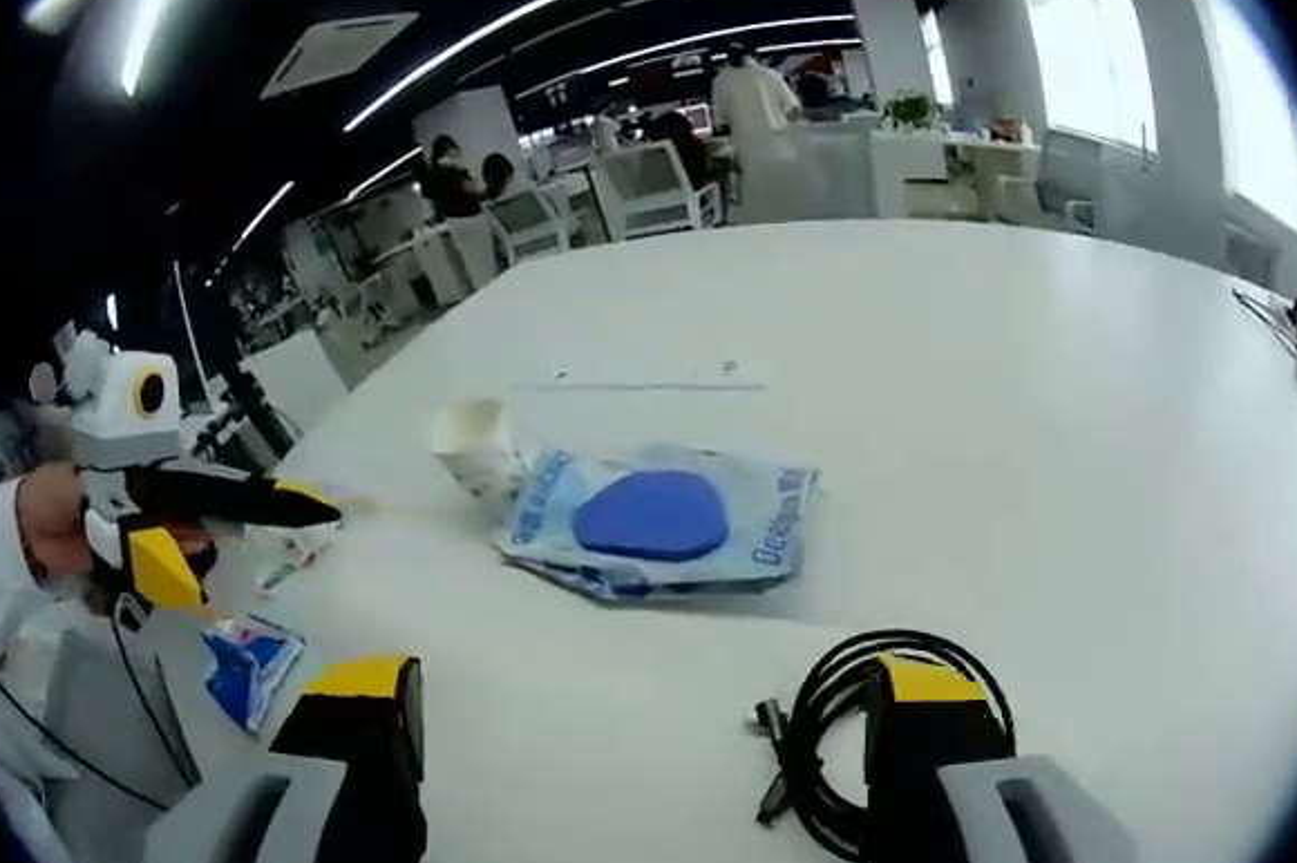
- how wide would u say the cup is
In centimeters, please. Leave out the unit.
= 5.8
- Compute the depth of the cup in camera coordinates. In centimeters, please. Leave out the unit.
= 33.8
